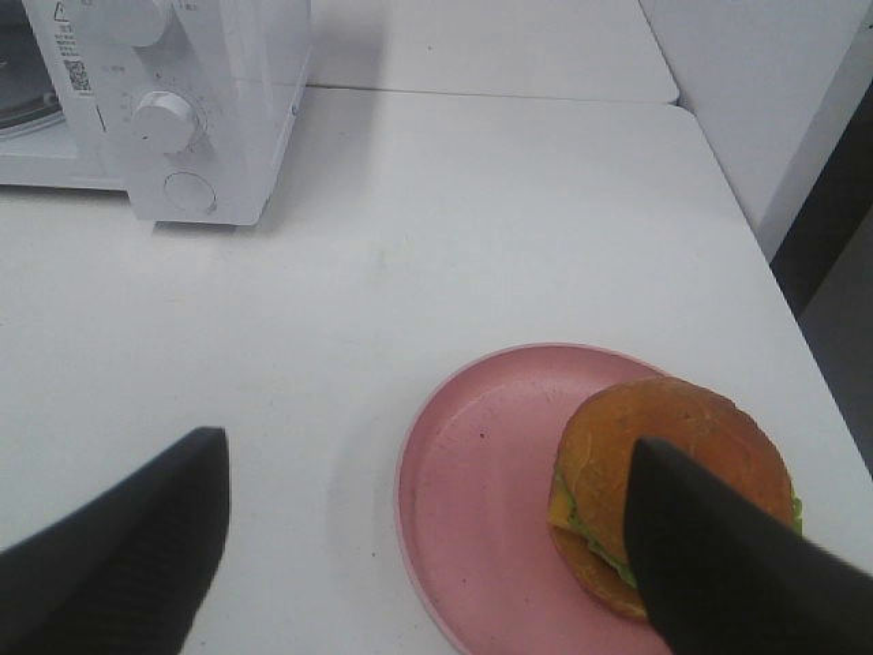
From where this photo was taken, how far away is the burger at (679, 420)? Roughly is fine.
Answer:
30 cm
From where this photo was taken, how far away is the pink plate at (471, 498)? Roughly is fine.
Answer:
37 cm
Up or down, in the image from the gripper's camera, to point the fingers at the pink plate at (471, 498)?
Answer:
Down
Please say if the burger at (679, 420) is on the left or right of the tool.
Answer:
Right
